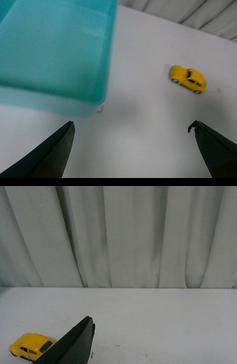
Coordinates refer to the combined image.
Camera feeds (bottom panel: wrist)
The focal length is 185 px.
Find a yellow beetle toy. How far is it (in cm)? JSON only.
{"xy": [29, 346], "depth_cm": 35.6}
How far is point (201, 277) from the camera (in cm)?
56.5
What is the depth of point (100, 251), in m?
0.524
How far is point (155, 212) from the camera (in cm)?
45.1
